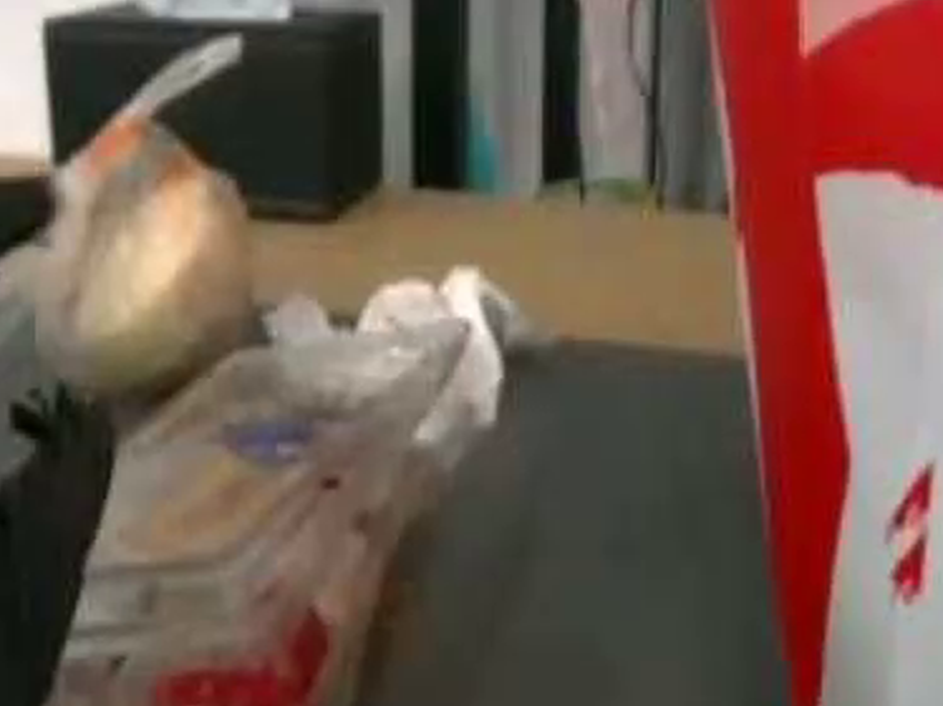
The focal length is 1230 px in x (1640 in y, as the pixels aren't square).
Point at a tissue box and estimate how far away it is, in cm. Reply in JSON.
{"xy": [288, 119], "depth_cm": 81.0}
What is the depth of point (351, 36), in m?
0.84
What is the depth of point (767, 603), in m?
0.41
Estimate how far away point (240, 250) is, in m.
0.55
